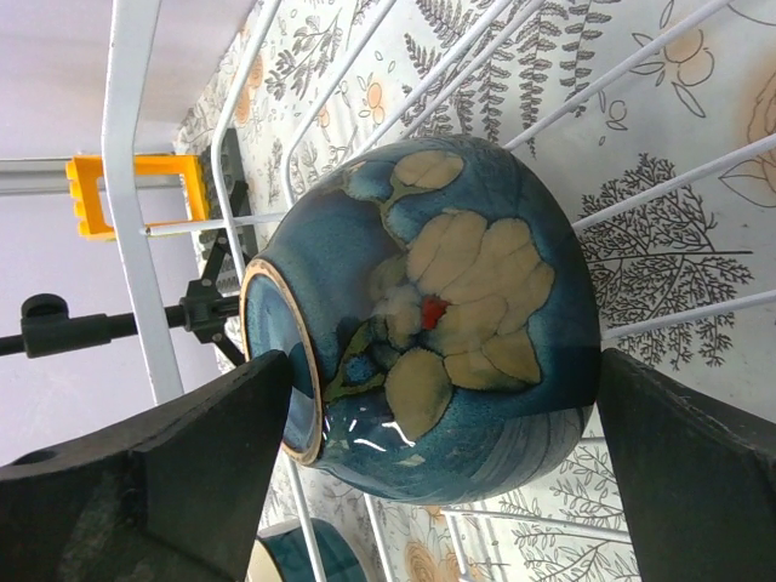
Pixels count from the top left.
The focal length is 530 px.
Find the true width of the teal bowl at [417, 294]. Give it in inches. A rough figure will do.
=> 3 in
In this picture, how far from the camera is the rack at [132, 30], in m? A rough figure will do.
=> 0.14 m
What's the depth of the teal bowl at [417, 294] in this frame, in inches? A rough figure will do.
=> 5 in
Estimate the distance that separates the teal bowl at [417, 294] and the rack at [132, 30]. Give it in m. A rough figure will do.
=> 0.11 m
